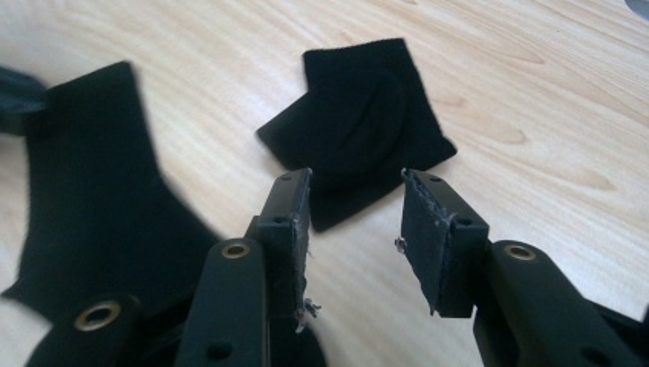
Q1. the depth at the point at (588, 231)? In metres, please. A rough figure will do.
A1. Its depth is about 0.17 metres.

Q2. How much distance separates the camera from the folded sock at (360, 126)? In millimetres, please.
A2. Close to 204 millimetres.

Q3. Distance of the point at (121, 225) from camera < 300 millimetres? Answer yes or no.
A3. yes

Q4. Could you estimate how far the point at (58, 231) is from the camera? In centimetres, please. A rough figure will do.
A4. 18 centimetres from the camera.

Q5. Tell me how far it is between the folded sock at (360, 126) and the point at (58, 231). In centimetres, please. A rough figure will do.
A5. Close to 18 centimetres.

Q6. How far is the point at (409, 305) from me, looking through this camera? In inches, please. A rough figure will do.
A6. The depth is 6 inches.

